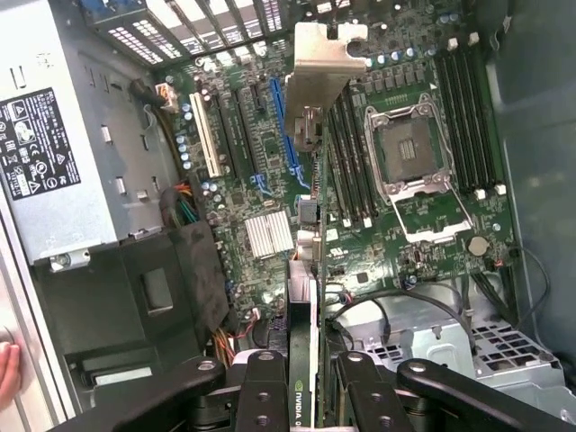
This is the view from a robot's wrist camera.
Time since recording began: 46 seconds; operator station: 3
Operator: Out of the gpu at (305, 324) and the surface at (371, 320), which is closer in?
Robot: The gpu at (305, 324).
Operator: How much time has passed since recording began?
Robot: 46 seconds have passed since recording began.
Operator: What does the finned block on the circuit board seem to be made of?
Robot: It seems to be made of metal.
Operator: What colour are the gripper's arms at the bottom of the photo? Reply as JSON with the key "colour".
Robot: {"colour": "black"}
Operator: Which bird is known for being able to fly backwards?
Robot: The hummingbird
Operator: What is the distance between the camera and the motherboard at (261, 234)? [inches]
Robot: 14.7 inches.
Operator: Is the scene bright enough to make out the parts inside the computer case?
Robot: Yes, the scene is lit well enough to make out the parts inside the case.
